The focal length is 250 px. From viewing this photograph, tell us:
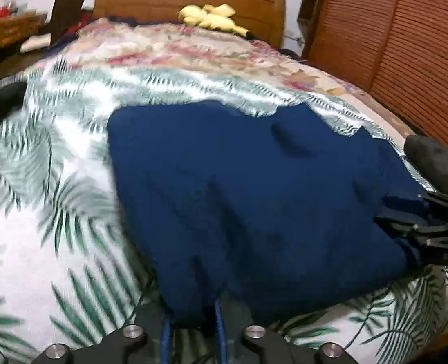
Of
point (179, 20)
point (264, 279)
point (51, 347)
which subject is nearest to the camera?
point (51, 347)

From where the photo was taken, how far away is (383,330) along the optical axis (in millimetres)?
136

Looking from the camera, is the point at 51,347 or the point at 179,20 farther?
the point at 179,20

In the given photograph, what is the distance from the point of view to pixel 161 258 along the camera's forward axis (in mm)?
111

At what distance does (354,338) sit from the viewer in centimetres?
12.9

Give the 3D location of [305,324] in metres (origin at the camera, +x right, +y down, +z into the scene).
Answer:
(0.052, 0.084, 0.133)

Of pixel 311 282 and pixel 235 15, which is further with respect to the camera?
pixel 235 15

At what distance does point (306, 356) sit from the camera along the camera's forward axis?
0.230ft

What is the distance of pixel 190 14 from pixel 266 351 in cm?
187.9

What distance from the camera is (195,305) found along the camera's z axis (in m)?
0.099

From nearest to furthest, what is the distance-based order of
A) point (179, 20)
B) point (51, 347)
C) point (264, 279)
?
point (51, 347)
point (264, 279)
point (179, 20)

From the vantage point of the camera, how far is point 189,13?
4.861 ft

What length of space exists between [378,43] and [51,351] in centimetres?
148.1

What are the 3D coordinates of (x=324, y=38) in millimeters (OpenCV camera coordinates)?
(647, -919, 1347)

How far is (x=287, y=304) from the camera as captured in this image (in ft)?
0.406

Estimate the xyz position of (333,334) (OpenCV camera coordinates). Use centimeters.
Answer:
(7.1, 9.2, 12.9)

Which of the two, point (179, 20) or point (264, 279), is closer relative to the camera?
point (264, 279)

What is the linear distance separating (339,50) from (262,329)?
1.591 m

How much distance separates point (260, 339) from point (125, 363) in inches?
1.77

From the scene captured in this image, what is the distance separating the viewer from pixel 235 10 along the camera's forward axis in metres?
1.598

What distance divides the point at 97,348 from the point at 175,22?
77.05 inches

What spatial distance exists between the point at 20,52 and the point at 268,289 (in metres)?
1.588

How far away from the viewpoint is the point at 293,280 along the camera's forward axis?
0.127 m
